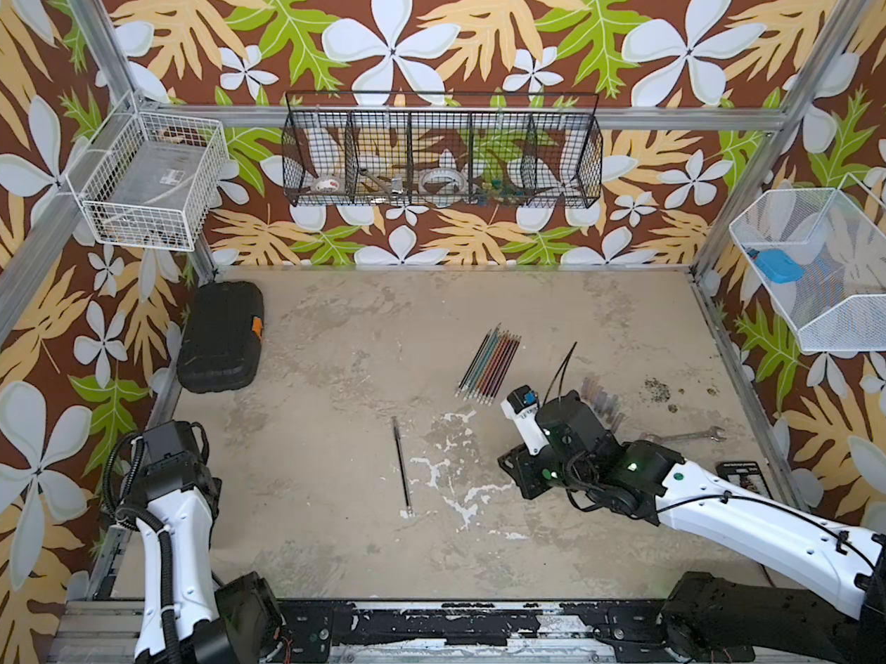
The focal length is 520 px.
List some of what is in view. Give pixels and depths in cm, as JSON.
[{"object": "white wire basket", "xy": [138, 199], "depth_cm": 83.0}, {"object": "black plastic tool case", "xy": [221, 341], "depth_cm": 101.9}]
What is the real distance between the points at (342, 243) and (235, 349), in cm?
36.3
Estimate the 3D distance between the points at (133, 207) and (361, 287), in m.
0.523
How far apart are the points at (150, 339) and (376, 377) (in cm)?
45.6
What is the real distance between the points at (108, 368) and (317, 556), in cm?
48.1
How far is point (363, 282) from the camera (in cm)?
121.1
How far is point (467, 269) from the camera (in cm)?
127.0
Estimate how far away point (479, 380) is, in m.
1.030
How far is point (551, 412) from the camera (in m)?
0.648
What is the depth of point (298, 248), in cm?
123.4
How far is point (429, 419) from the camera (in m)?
0.981
